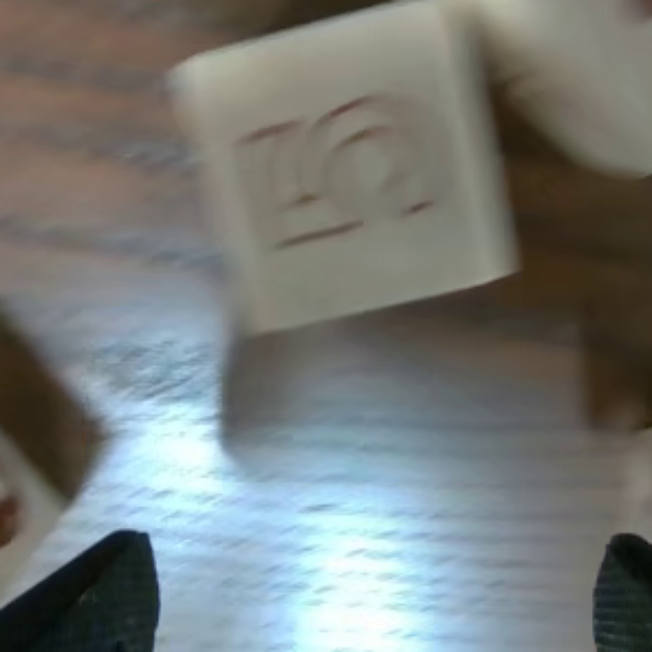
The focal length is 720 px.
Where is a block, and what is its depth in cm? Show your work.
Position in the image: (335, 117)
Edge pixels: (312, 24), (385, 305)
Span in pixels = sqrt((385 - 312)^2 + (305 - 24)^2) = 290 px
Actual span ≈ 2.9 cm
Depth = focal length * actual span / span in pixels = 720 * 2.9 / 290 = 7.2 cm
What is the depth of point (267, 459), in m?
0.117
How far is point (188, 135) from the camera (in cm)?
10.3
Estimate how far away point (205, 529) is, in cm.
12.1
